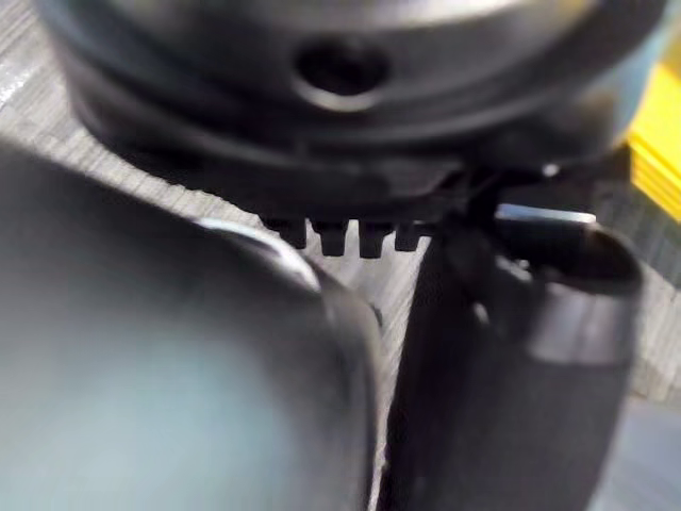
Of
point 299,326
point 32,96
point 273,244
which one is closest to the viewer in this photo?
point 299,326

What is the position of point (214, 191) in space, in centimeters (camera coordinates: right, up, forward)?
(-2.9, 1.7, 6.4)

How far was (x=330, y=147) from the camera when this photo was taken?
0.162 feet

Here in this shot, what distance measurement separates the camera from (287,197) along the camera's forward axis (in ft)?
0.205

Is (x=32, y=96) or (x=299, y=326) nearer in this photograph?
(x=299, y=326)

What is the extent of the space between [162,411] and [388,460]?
0.055 metres

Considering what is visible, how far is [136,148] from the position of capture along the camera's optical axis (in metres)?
0.055

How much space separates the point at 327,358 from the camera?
72 millimetres

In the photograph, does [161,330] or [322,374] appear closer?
[161,330]

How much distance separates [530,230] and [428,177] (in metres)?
0.019

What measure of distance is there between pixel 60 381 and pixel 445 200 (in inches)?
2.42

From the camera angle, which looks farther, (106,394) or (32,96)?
(32,96)

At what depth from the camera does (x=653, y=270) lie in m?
0.707

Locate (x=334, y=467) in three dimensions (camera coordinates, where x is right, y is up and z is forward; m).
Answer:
(-0.004, -0.040, 0.066)

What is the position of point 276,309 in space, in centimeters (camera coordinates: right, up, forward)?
(-1.6, -0.7, 6.4)

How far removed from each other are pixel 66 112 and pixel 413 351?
75.2cm

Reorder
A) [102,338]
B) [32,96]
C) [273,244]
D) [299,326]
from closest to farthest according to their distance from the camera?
1. [102,338]
2. [299,326]
3. [273,244]
4. [32,96]

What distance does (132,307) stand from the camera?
0.140 ft

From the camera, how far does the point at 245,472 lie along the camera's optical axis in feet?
0.166

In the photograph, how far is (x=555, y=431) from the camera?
49mm

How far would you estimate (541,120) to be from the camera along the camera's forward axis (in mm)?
43

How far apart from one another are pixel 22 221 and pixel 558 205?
0.077 meters
